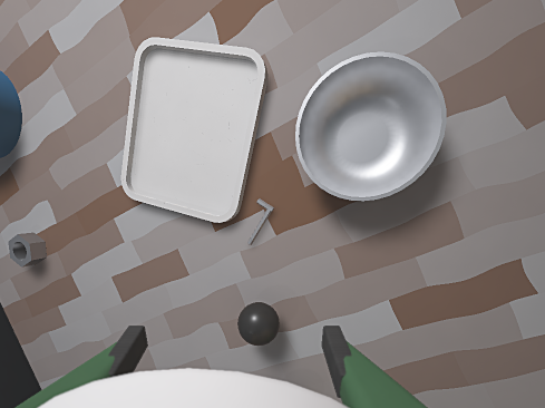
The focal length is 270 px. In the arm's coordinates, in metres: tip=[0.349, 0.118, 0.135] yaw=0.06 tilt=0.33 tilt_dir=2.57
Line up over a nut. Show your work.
Nut: pixel (32, 248)
Spot straight below the gripper: (298, 252)
Error right in the image ≈ -0.344 m
Error up in the image ≈ -0.006 m
Image right, in the arm's axes = (cos(yaw), sin(yaw)) = (cos(0.06), sin(0.06)) = (0.998, 0.060)
Image up, in the arm's axes = (-sin(yaw), cos(yaw)) = (-0.060, 0.998)
Move = error right × image right + error up × image up = -0.344 × (0.998, 0.060) + (-0.006) × (-0.060, 0.998) = (-0.343, -0.027) m
Target = tip + move = (0.349, 0.118) + (-0.343, -0.027) = (0.006, 0.091) m
Distance to move = √((-0.343)² + (-0.027)²) = 0.344 m
Lined up already (within 0.02 m)? 0.344 ≥ 0.02, so no
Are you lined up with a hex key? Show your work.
Hex key: pixel (262, 220)
Spot straight below the gripper: (298, 252)
Error right in the image ≈ -0.037 m
Error up in the image ≈ 0.033 m
Image right, in the arm's axes = (cos(yaw), sin(yaw)) = (cos(0.06), sin(0.06)) = (0.998, 0.060)
Image up, in the arm's axes = (-sin(yaw), cos(yaw)) = (-0.060, 0.998)
Move = error right × image right + error up × image up = -0.037 × (0.998, 0.060) + 0.033 × (-0.060, 0.998) = (-0.039, 0.031) m
Target = tip + move = (0.349, 0.118) + (-0.039, 0.031) = (0.310, 0.149) m
Distance to move = √((-0.039)² + 0.031²) = 0.050 m
Lined up (within 0.02 m)? 0.050 ≥ 0.02, so no
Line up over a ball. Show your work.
Ball: pixel (259, 323)
Spot straight below the gripper: (298, 252)
Error right in the image ≈ -0.031 m
Error up in the image ≈ -0.062 m
Image right, in the arm's axes = (cos(yaw), sin(yaw)) = (cos(0.06), sin(0.06)) = (0.998, 0.060)
Image up, in the arm's axes = (-sin(yaw), cos(yaw)) = (-0.060, 0.998)
Move = error right × image right + error up × image up = -0.031 × (0.998, 0.060) + (-0.062) × (-0.060, 0.998) = (-0.027, -0.064) m
Target = tip + move = (0.349, 0.118) + (-0.027, -0.064) = (0.322, 0.054) m
Distance to move = √((-0.027)² + (-0.064)²) = 0.069 m
Lined up already (within 0.02 m)? 0.069 ≥ 0.02, so no
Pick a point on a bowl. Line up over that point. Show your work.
Bowl: pixel (370, 126)
Spot straight below the gripper: (298, 252)
Error right in the image ≈ 0.061 m
Error up in the image ≈ 0.116 m
Image right, in the arm's axes = (cos(yaw), sin(yaw)) = (cos(0.06), sin(0.06)) = (0.998, 0.060)
Image up, in the arm's axes = (-sin(yaw), cos(yaw)) = (-0.060, 0.998)
Move = error right × image right + error up × image up = 0.061 × (0.998, 0.060) + 0.116 × (-0.060, 0.998) = (0.054, 0.119) m
Target = tip + move = (0.349, 0.118) + (0.054, 0.119) = (0.403, 0.237) m
Distance to move = √(0.054² + 0.119²) = 0.131 m
Lined up already (within 0.02 m)? 0.131 ≥ 0.02, so no
